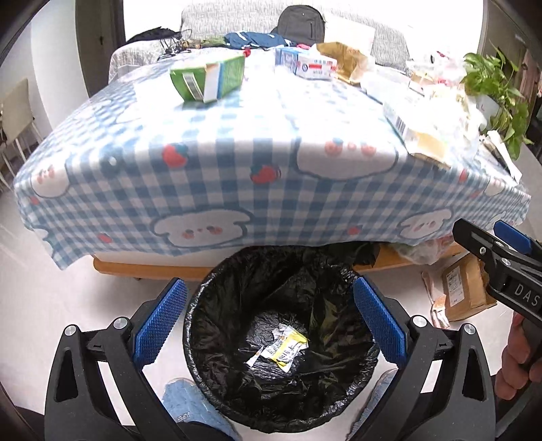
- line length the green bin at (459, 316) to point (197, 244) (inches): Not in the image
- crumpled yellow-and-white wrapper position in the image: (283, 345)
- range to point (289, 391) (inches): 11
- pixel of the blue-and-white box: (306, 64)
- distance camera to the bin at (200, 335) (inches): 10
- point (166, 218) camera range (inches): 8
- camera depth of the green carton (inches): 6
